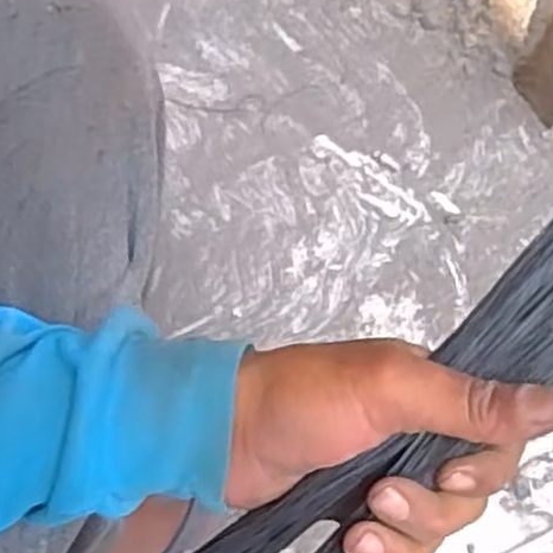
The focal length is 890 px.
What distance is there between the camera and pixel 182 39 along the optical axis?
2.787ft

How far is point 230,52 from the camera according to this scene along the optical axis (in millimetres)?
849

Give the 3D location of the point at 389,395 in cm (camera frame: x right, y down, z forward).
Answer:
(3.8, 4.0, 29.5)

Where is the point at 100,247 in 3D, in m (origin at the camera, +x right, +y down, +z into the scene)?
(-0.074, -0.011, 0.381)

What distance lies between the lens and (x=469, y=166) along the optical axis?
81.5 centimetres

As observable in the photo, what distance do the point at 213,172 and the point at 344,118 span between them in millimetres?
128

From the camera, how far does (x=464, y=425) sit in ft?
0.95

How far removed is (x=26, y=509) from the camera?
1.107 ft

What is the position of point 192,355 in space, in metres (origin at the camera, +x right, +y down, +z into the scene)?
(-0.030, 0.029, 0.323)

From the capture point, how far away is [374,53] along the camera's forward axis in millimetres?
853

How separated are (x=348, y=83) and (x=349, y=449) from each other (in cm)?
58.4

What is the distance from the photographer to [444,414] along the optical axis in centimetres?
29.2

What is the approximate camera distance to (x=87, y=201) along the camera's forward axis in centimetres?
36.5

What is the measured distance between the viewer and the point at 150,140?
0.39 m
